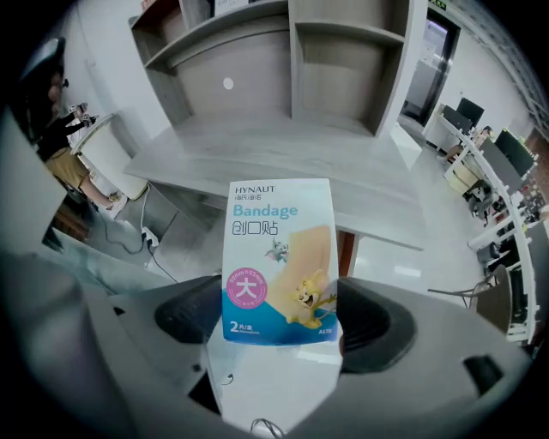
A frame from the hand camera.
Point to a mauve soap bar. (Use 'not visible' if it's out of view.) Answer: not visible
Kindly provide the distance between the surface at (214, 237) and the desk at (274, 147). (Use 'not visible' if it's out of view.) Answer: Estimated: 915 millimetres.
From the camera's point of view, which is nearer: the surface at (179, 168) or the bandage packet? (Use 'not visible' if it's out of view.) Answer: The bandage packet is closer.
